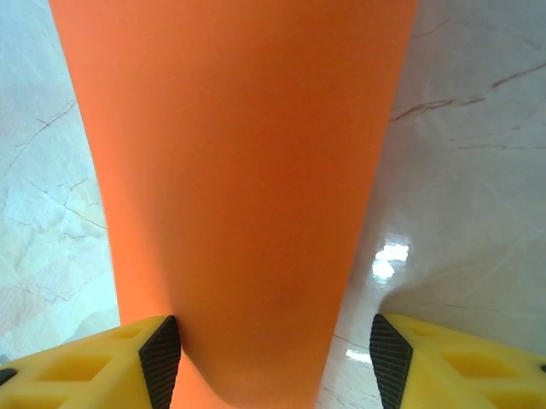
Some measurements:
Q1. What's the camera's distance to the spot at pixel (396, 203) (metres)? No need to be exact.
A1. 0.08 metres

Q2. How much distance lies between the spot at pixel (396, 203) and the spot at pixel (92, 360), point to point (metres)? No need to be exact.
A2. 0.08 metres

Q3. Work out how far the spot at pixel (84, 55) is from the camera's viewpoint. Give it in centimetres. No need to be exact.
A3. 11 centimetres

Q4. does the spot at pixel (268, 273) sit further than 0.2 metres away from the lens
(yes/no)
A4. No

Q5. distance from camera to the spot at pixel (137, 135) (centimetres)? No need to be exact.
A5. 11 centimetres

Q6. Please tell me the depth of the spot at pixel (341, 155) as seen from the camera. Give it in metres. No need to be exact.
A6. 0.08 metres

